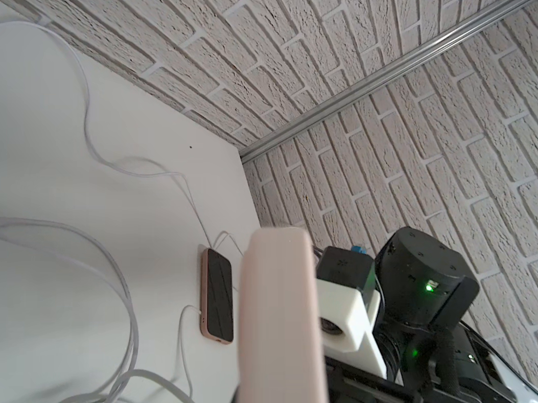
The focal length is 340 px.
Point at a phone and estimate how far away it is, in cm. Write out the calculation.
Location: (215, 268)
Opposite edges: (215, 251), (217, 340)
Span in pixels = √((217 − 215)² + (340 − 251)²) = 89 px
Physical span ≈ 14.3 cm
Distance = focal length × physical span / span in pixels = 340 × 14.3 / 89 = 54.6 cm
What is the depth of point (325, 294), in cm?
19.2
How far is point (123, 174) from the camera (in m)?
0.511
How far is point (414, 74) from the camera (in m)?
0.834
